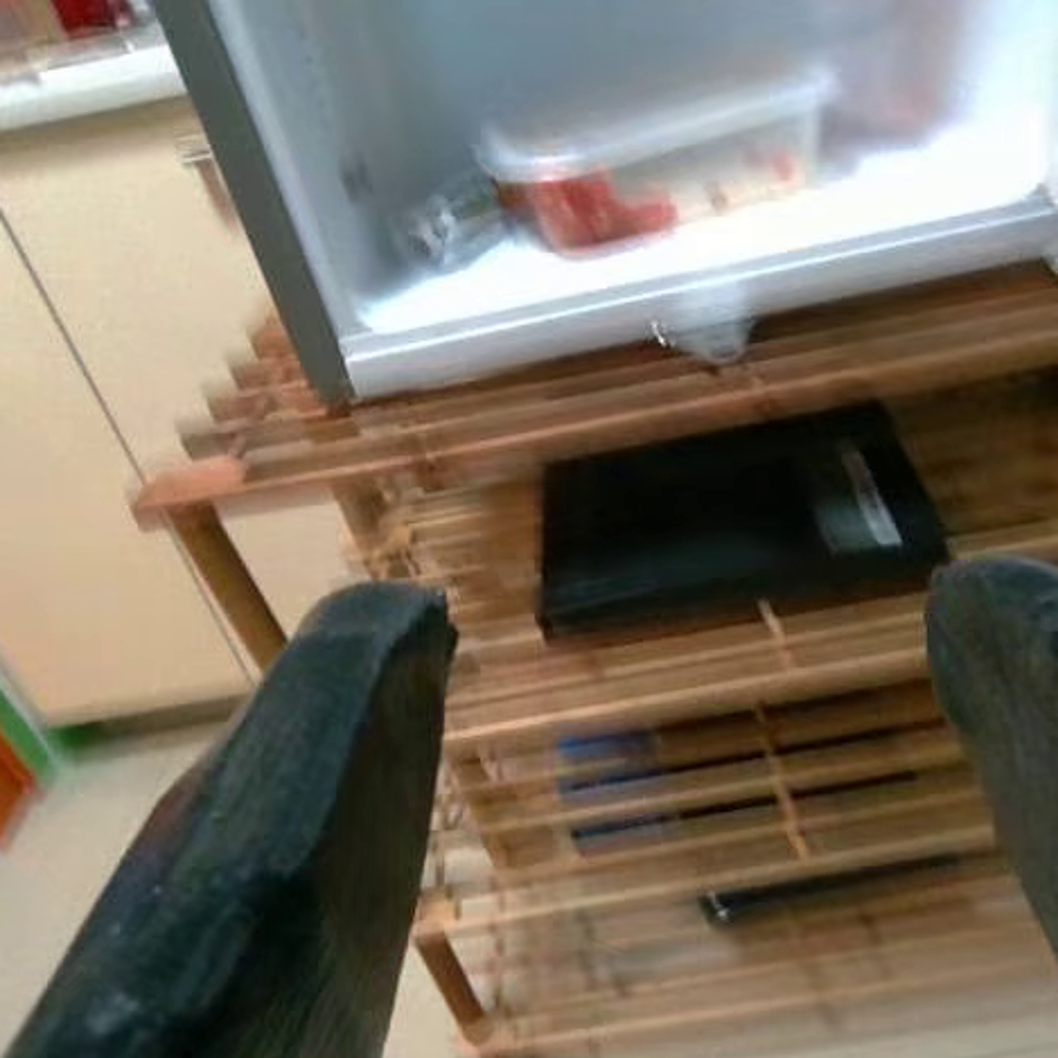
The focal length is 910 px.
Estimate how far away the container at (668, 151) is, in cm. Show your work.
True size ≈ 17.5 cm
Endpoints: (502, 194), (819, 113)
Size in the image = √((819 - 502)² + (194 - 113)²) = 327 px
Distance from the camera = focal length × true size / size in the image = 910 × 17.5 / 327 = 48.7 cm
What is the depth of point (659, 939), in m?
0.859
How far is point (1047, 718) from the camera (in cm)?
7.6
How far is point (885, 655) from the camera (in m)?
0.527
